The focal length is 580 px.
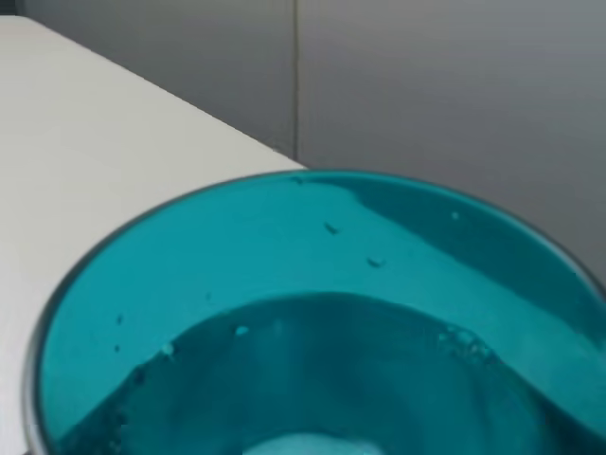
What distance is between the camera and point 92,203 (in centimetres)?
27.1

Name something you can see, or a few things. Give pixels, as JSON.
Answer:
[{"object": "teal cup", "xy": [312, 314]}]

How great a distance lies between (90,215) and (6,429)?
0.353 ft

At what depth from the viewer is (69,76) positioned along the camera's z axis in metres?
0.372

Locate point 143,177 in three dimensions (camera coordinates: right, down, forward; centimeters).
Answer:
(-8.1, -2.6, 28.9)

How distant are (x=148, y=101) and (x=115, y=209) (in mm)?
106

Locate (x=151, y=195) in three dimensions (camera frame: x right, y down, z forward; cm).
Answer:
(-7.3, -1.6, 27.7)

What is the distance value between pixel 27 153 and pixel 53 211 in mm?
55

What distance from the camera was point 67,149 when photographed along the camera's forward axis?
12.01 inches

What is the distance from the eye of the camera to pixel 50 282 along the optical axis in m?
0.230

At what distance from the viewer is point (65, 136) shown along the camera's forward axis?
315mm

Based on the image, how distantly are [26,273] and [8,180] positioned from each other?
2.74 inches

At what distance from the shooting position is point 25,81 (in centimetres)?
36.3

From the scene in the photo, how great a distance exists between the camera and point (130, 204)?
0.272 metres

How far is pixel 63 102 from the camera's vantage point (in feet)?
1.126
